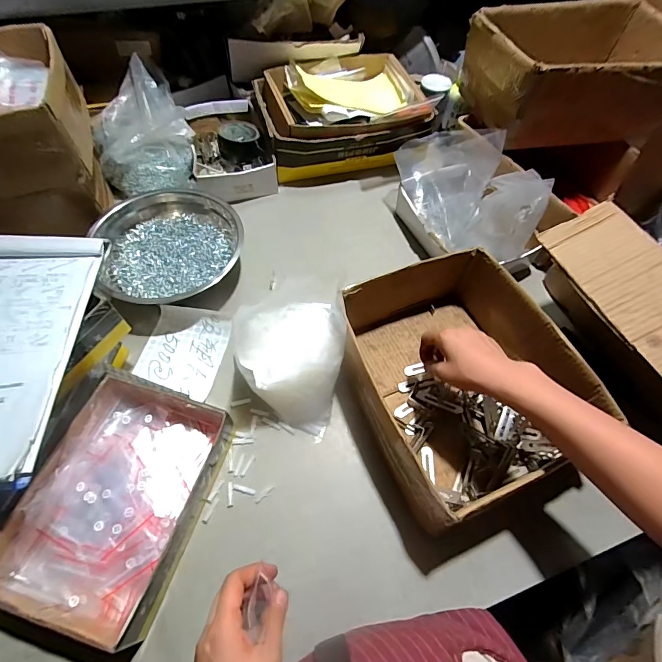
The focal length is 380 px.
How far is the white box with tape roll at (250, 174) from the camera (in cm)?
81.5
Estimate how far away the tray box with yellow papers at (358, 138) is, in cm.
83.4
